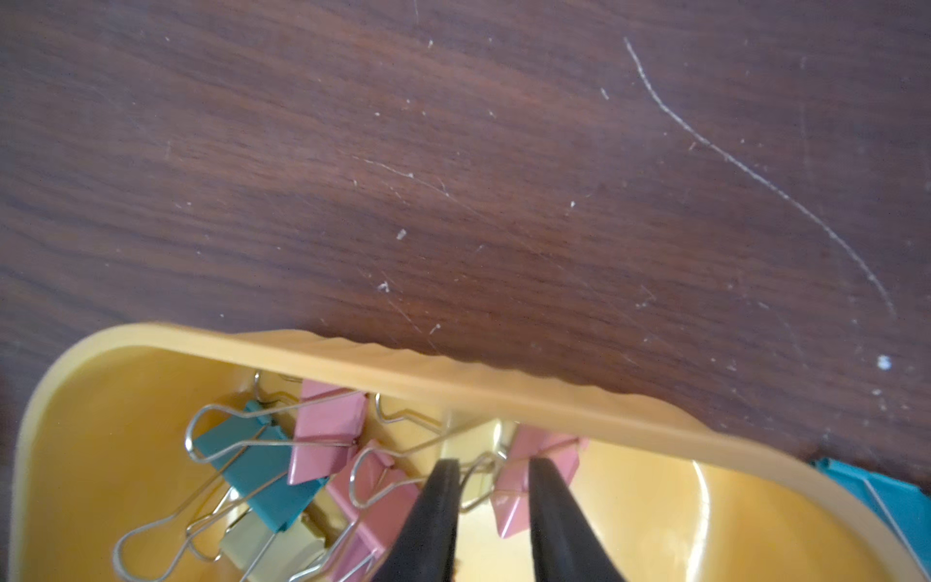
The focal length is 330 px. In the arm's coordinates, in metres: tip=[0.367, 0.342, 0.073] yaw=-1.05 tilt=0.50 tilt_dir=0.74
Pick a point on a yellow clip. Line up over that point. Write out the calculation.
Yellow clip: at (478, 443)
Where the gripper would land: (492, 420)
Gap right in the image ~ -0.007 m
Gap up in the image ~ -0.010 m
Image right, in the arm's axes = (cos(yaw), sin(yaw)) = (cos(-1.05), sin(-1.05)) = (0.498, -0.867)
Image up, in the arm's axes = (-sin(yaw), cos(yaw)) = (0.867, 0.498)
Move = gap right * image right + gap up * image up = -0.007 * (0.498, -0.867) + (-0.010) * (0.867, 0.498) = (-0.012, 0.001) m
New position = tip + move = (0.367, 0.342) + (-0.012, 0.001) = (0.355, 0.343) m
Length of the move = sqrt((-0.012)**2 + 0.001**2) = 0.012 m
Lined up to begin with (within 0.02 m)? 0.012 < 0.02, so yes
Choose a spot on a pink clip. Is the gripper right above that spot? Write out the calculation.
Pink clip: at (514, 488)
Where the gripper would land: (492, 420)
Gap right in the image ~ 0.009 m
Gap up in the image ~ -0.022 m
Image right, in the arm's axes = (cos(yaw), sin(yaw)) = (cos(-1.05), sin(-1.05)) = (0.498, -0.867)
Image up, in the arm's axes = (-sin(yaw), cos(yaw)) = (0.867, 0.498)
Move = gap right * image right + gap up * image up = 0.009 * (0.498, -0.867) + (-0.022) * (0.867, 0.498) = (-0.015, -0.019) m
New position = tip + move = (0.367, 0.342) + (-0.015, -0.019) = (0.352, 0.323) m
Length of the move = sqrt((-0.015)**2 + (-0.019)**2) = 0.024 m
Lined up (within 0.02 m)? 0.024 >= 0.02, so no
